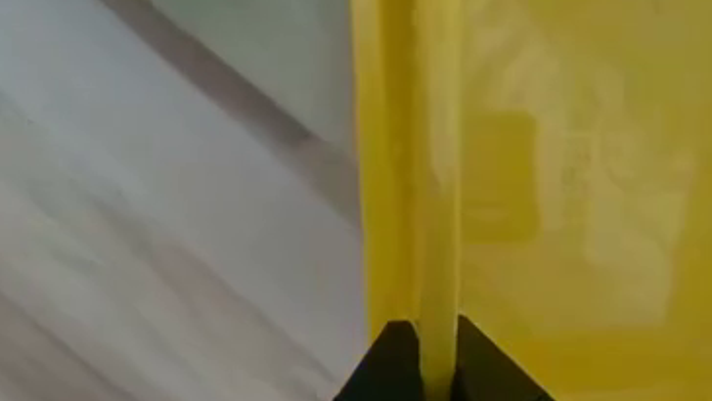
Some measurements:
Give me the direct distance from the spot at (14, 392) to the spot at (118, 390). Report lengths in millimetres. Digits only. 37
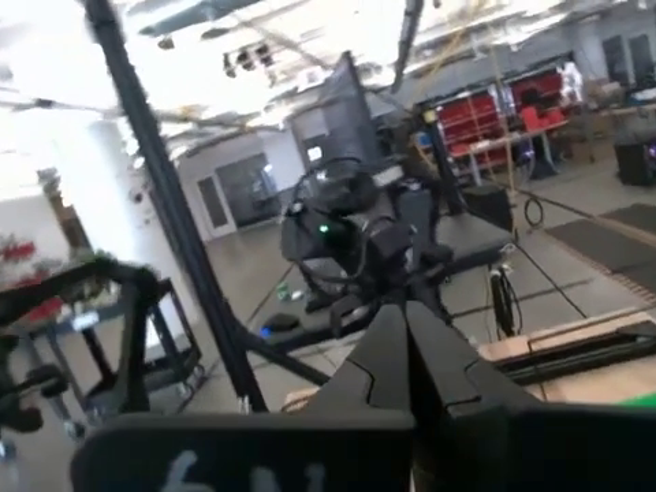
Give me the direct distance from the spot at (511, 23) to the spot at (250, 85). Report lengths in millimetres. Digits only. 2785
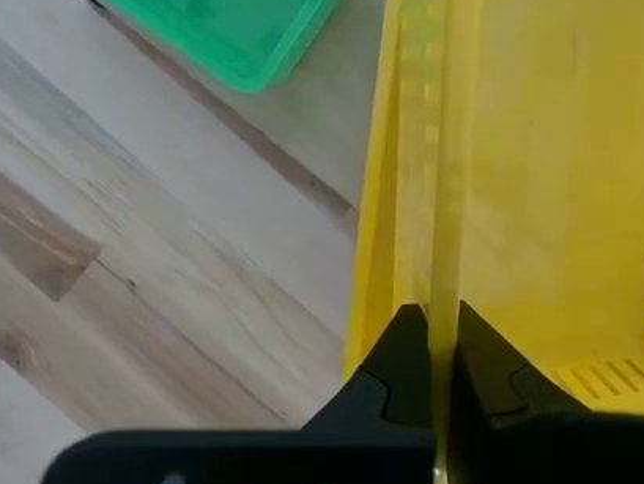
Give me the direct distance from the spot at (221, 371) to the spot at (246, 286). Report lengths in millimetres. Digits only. 48
